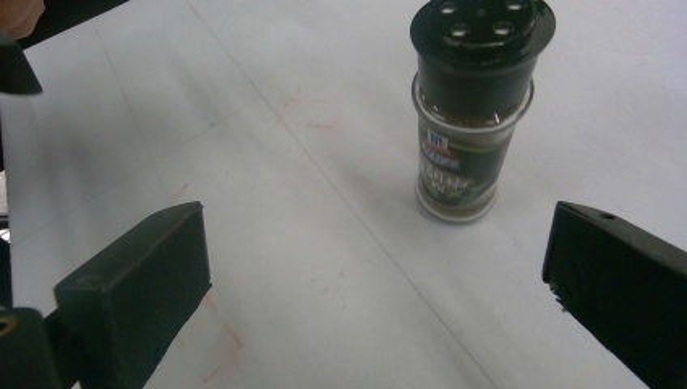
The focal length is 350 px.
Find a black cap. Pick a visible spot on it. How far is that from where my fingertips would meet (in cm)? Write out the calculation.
Where the fingertips would meet: at (370, 214), depth ≈ 11.2 cm
Black cap: at (480, 38), depth ≈ 10.0 cm
Forward = object depth - fingertip depth = 10.0 - 11.2 = -1.2 cm
Right of the fingertips ≈ 3.1 cm
Down from the fingertips ≈ -5.1 cm
Total distance = sqrt(forward^2 + right^2 + down^2) = sqrt((-1.2)^2 + 3.1^2 + (-5.1)^2) = 6.1 cm
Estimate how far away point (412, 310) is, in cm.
16.6
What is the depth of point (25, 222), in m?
0.24
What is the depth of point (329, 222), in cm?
19.8
